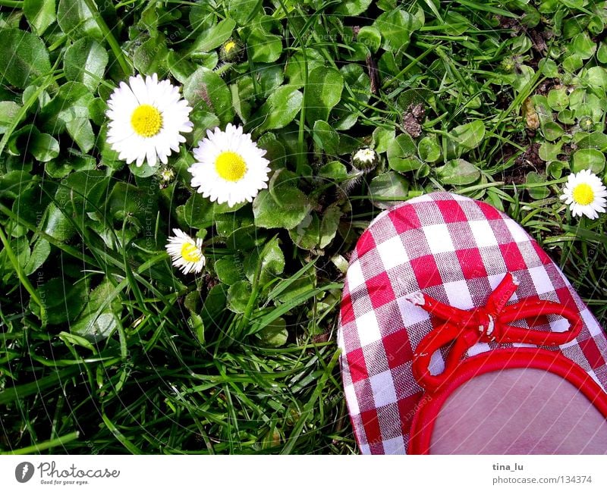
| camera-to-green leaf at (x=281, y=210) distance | 245 millimetres. |
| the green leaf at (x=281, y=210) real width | 12 millimetres. |
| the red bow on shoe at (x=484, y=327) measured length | 47 millimetres. |
